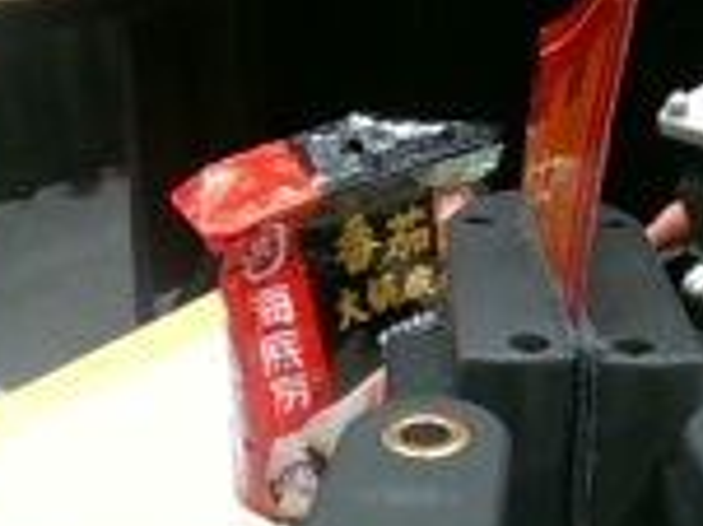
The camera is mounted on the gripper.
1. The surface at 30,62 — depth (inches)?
102.9 in
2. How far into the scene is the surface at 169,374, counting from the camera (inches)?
26.0 in
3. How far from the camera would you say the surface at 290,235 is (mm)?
425 mm
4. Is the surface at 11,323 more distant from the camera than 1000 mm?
yes
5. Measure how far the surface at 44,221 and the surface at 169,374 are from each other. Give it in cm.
209.5 cm
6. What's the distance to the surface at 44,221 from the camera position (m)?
2.648 m
